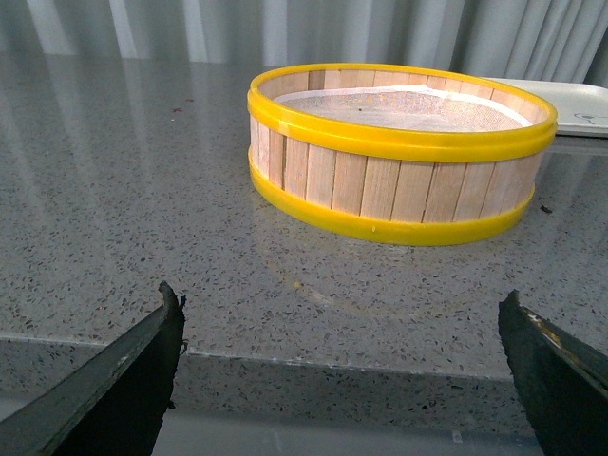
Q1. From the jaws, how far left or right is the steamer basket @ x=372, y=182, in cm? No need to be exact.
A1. 3 to the right

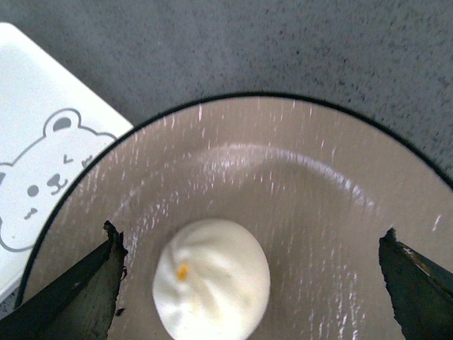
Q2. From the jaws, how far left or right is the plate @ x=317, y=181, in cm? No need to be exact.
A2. 4 to the right

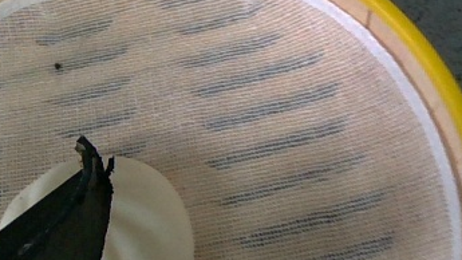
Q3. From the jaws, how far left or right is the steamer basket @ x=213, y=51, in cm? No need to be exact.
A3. 3 to the left

